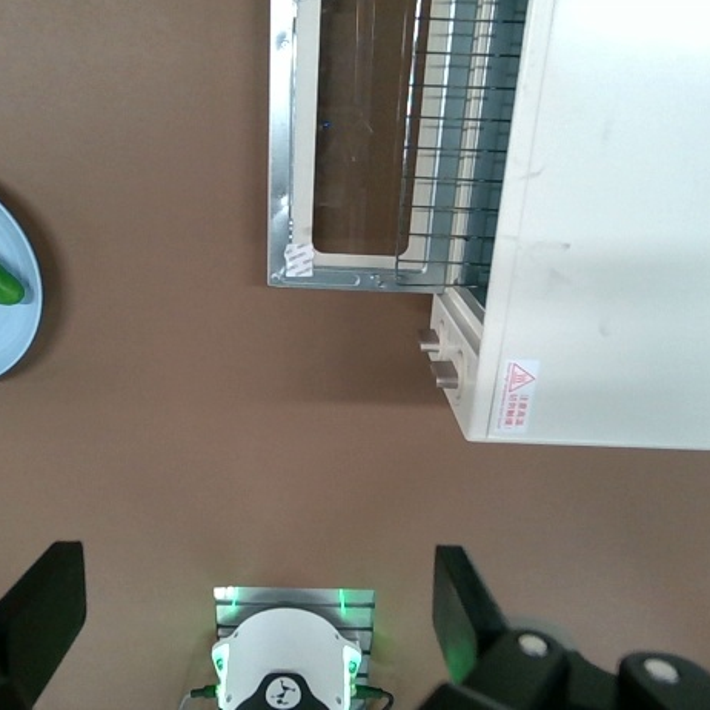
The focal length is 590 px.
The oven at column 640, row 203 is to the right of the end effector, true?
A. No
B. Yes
B. Yes
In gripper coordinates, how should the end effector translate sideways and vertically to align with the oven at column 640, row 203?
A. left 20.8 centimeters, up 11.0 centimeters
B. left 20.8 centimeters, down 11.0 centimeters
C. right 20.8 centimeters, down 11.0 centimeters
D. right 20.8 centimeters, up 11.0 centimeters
D. right 20.8 centimeters, up 11.0 centimeters
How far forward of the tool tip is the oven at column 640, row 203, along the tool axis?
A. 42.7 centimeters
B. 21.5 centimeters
B. 21.5 centimeters
